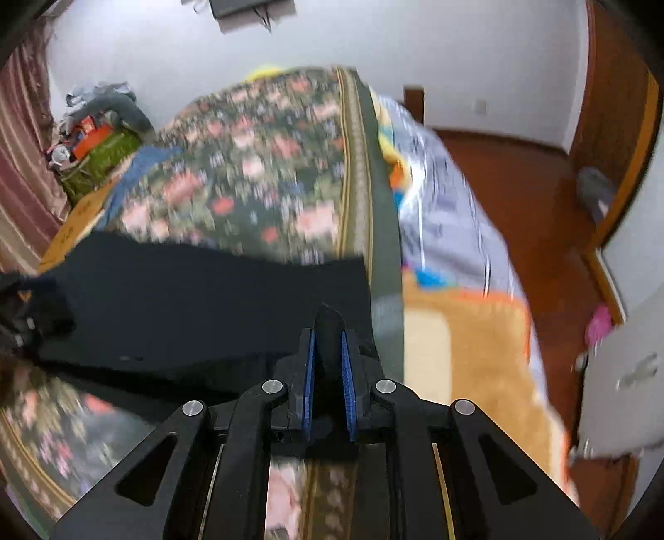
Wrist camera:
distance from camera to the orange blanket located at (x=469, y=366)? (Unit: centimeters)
16.6 cm
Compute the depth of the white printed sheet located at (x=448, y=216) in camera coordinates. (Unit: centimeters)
27.9 cm
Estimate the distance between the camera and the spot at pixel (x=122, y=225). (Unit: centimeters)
28.1 cm
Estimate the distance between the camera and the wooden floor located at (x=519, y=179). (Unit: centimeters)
106.3 cm
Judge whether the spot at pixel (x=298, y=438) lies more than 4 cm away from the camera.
yes
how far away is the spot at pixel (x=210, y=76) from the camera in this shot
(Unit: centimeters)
103.6 cm
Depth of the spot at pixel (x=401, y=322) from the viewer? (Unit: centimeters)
18.9 cm
